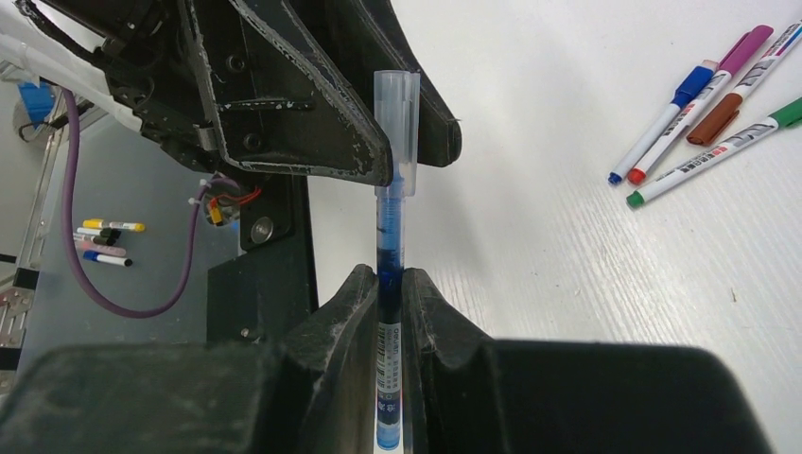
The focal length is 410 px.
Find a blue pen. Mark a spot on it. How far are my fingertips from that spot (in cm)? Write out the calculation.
Where the fingertips would meet: pixel (391, 275), depth ≈ 14.9 cm
Blue pen: pixel (700, 76), depth ≈ 29.1 cm
Forward = object depth - fingertip depth = 29.1 - 14.9 = 14.2 cm
Right of the fingertips ≈ 22.1 cm
Down from the fingertips ≈ -12.6 cm
Distance = √(forward² + right² + down²) = √(14.2² + 22.1² + (-12.6)²) = 29.1 cm
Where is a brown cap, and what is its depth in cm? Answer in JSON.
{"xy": [708, 130], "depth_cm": 27.8}
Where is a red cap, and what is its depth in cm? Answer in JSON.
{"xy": [636, 177], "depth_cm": 28.9}
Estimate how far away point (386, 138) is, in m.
0.121
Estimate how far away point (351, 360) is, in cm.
6.9
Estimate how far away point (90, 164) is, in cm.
68.7
